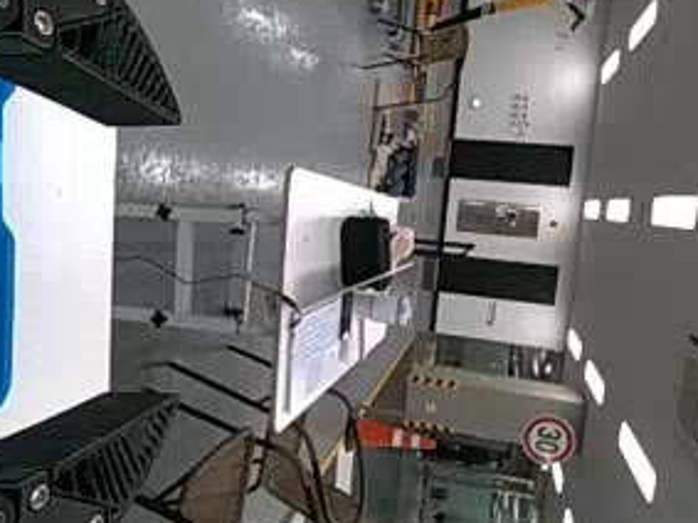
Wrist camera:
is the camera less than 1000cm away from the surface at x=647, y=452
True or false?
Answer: True
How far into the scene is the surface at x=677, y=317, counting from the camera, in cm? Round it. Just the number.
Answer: 429
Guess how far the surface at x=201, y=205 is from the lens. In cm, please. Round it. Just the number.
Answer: 225
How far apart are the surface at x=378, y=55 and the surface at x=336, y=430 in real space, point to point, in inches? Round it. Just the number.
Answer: 128
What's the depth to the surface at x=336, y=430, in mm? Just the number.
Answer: 4720
